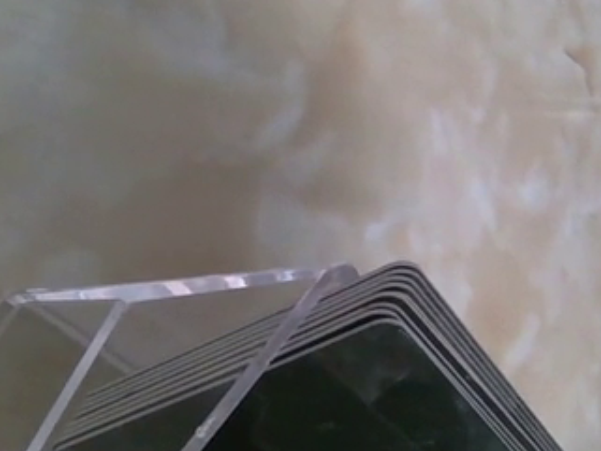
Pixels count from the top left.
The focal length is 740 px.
Looking at point (253, 377) and point (512, 40), what sits nearer the lens is point (253, 377).
The depth of point (495, 390) is 113 mm.
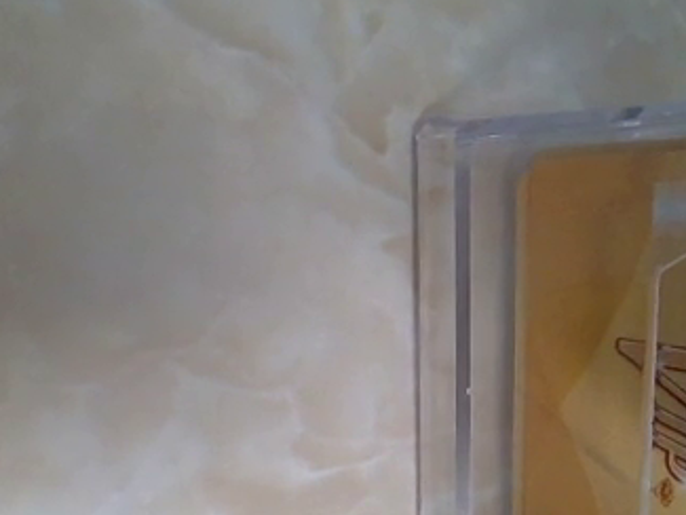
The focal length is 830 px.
The depth of point (13, 163) is 115 mm.
